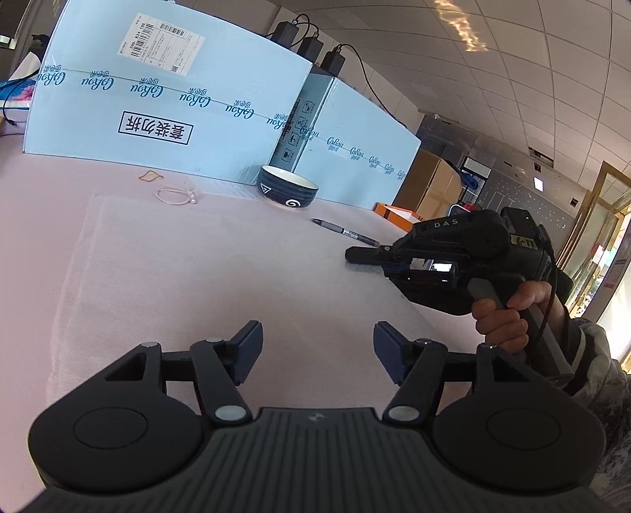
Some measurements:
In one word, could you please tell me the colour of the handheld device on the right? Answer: Black
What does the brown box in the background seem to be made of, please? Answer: It seems to be made of cardboard.
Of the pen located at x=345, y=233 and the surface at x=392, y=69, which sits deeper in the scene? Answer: I think the surface at x=392, y=69.
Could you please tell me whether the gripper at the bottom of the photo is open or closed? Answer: It is open.
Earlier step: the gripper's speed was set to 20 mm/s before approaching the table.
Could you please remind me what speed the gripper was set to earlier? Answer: 20 mm/s
